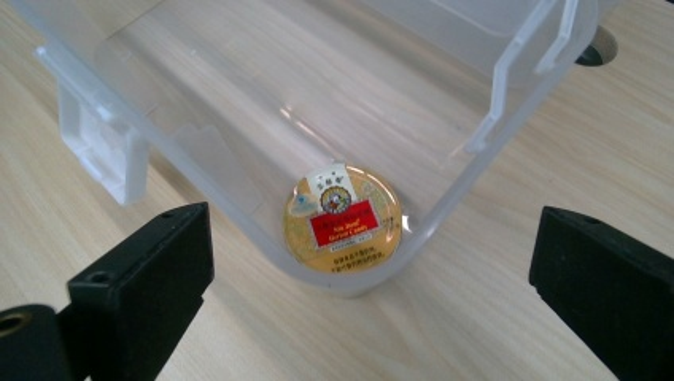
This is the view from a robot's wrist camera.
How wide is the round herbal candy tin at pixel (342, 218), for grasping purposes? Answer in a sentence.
Side to side, the width of the round herbal candy tin at pixel (342, 218) is about 6.8 cm.

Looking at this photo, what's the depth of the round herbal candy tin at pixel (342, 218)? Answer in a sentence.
Measured from the camera, the round herbal candy tin at pixel (342, 218) is 20.3 cm away.

